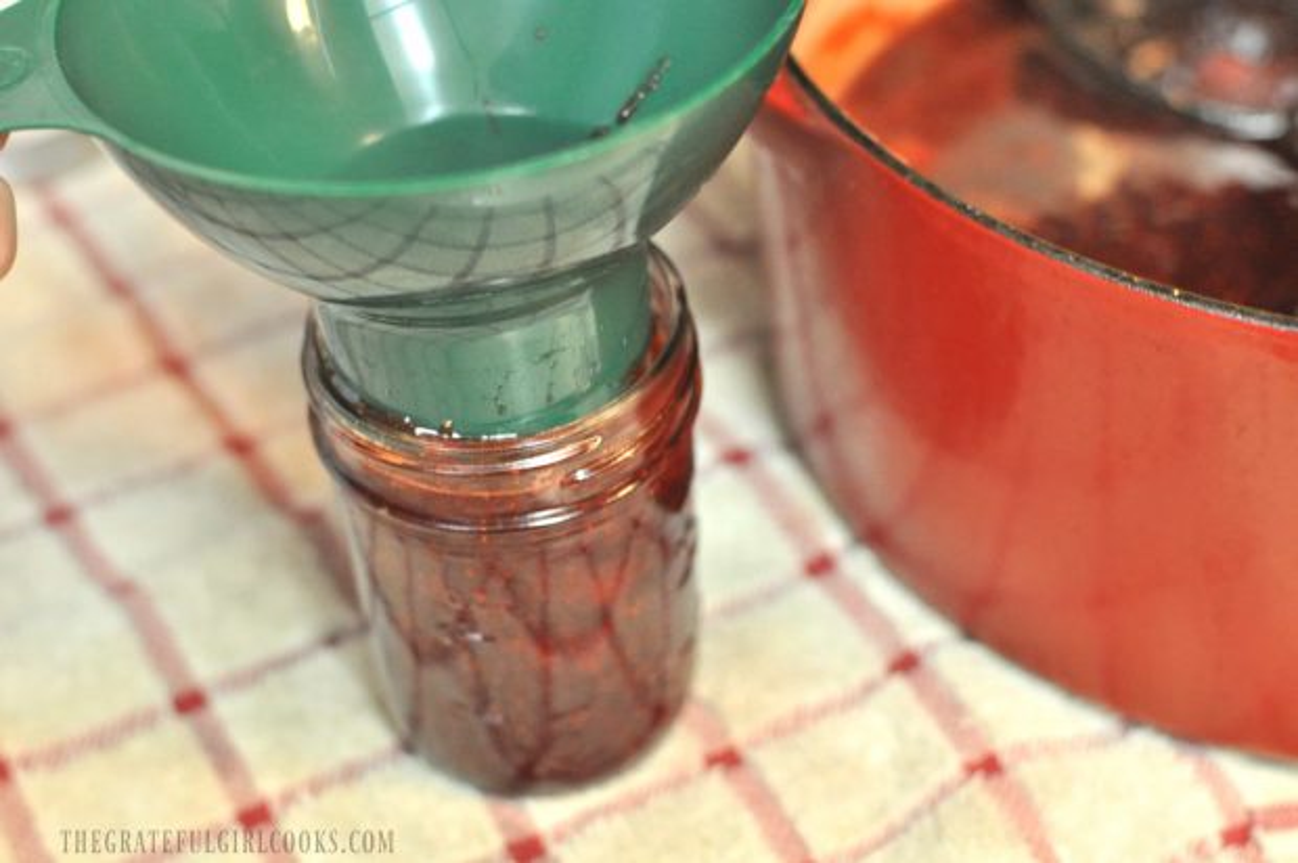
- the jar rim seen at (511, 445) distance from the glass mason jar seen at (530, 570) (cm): 3.0
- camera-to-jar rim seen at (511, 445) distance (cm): 44.8
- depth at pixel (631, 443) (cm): 46.2
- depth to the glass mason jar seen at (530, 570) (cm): 46.8
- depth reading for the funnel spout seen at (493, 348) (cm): 43.4
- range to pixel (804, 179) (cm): 49.9
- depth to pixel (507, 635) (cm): 47.7
